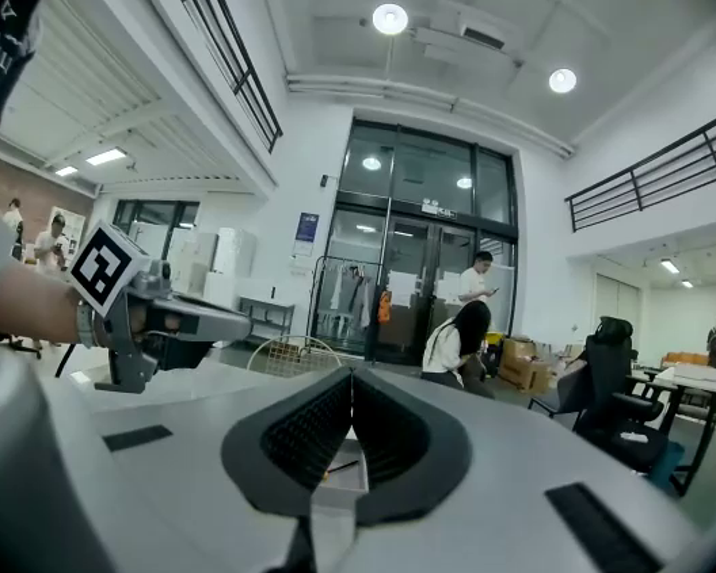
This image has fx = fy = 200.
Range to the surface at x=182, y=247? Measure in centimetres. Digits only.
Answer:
248.9
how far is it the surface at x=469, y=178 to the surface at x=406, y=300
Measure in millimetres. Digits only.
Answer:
2714
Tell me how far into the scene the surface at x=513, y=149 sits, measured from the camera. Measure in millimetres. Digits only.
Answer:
3103
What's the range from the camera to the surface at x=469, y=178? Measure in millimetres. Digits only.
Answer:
3396
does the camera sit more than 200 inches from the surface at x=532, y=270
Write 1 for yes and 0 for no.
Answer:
0
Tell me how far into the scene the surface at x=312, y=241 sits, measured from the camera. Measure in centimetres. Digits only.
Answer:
293.8
